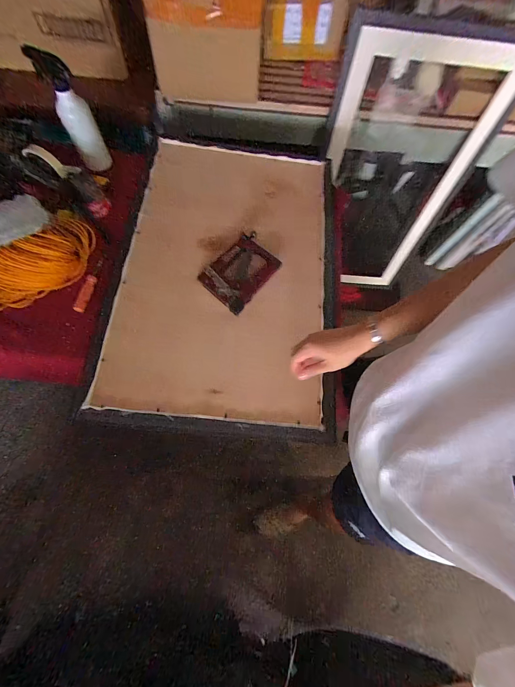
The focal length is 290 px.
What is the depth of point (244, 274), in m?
0.655
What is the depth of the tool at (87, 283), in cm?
65.8
